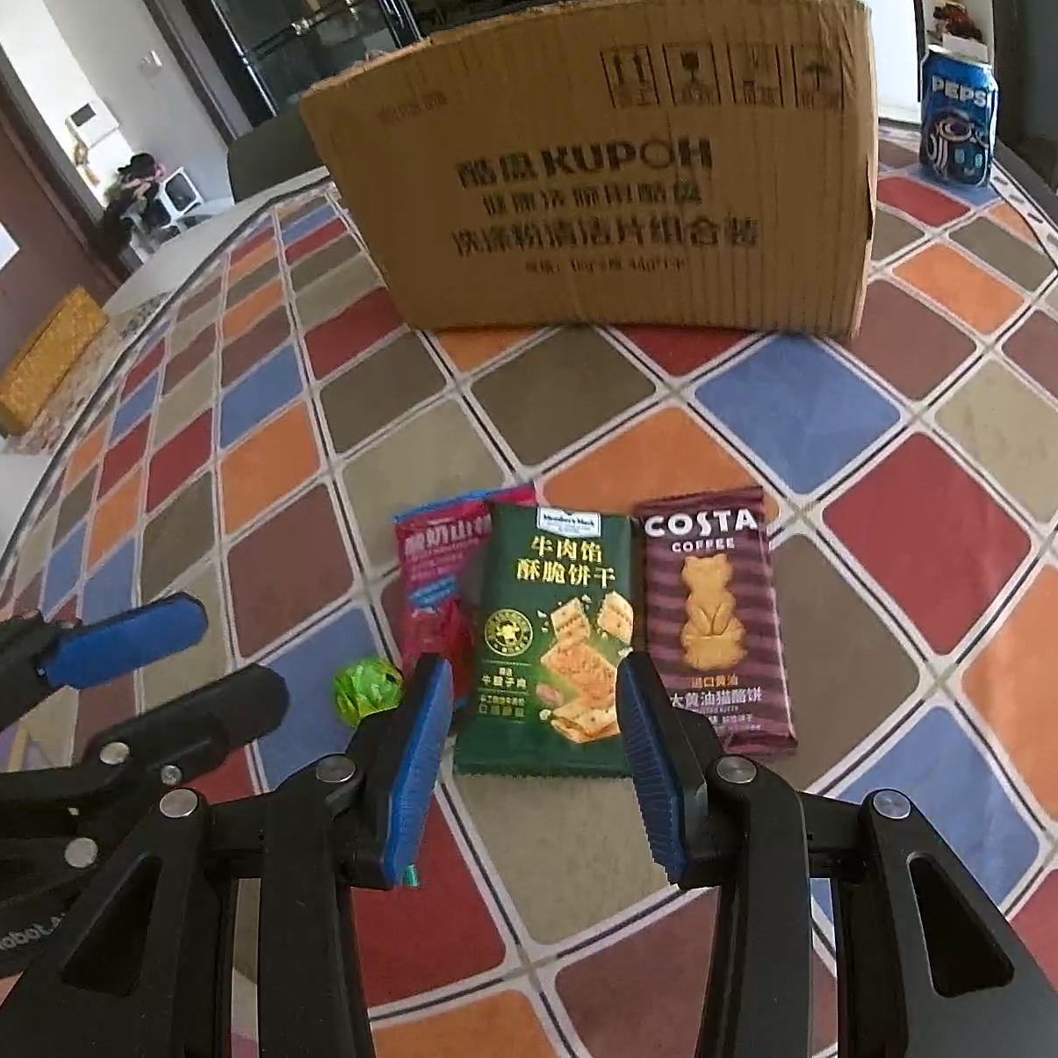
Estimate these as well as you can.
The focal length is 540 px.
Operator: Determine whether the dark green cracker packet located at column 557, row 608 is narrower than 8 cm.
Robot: yes
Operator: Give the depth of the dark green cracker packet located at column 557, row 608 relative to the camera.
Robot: Its depth is about 15.4 cm.
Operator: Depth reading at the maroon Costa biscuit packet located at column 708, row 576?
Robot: Close to 15.9 cm.
